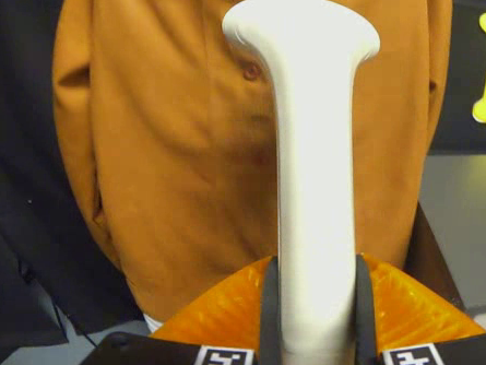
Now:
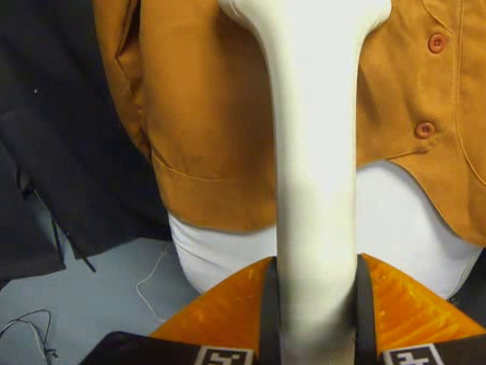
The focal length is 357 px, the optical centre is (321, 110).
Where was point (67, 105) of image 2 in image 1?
[57, 211]
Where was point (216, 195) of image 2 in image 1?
[171, 304]
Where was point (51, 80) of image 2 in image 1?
[42, 190]
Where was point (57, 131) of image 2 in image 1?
[51, 232]
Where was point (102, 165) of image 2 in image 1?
[92, 261]
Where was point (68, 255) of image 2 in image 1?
[70, 331]
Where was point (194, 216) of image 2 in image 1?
[160, 317]
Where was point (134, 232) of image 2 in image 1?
[127, 317]
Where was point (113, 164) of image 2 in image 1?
[102, 261]
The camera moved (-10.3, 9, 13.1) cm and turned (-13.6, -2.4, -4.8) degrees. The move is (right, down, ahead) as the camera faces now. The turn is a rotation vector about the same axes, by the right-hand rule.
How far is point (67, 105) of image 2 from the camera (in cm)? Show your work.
Match in image 1: (57, 211)
Lens distortion: too large to triangulate
Estimated depth ≈ 74.7 cm
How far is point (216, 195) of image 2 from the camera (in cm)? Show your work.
Match in image 1: (171, 304)
Lens distortion: too large to triangulate
Estimated depth ≈ 30.2 cm
